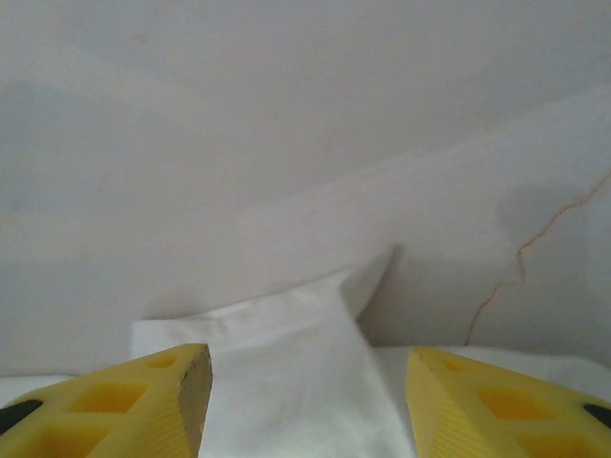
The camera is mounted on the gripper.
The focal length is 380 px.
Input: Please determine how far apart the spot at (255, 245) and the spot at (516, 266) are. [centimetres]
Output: Roughly 12.0 cm in a straight line.
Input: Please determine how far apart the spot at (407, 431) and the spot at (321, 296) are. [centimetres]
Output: Roughly 6.8 cm in a straight line.
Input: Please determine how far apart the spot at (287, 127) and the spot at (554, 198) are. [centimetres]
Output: Roughly 11.7 cm in a straight line.
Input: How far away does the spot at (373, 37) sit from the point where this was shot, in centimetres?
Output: It's 16.1 cm away.
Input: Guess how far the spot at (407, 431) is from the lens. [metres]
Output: 0.158 m from the camera.
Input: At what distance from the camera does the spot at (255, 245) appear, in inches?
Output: 7.8 in.
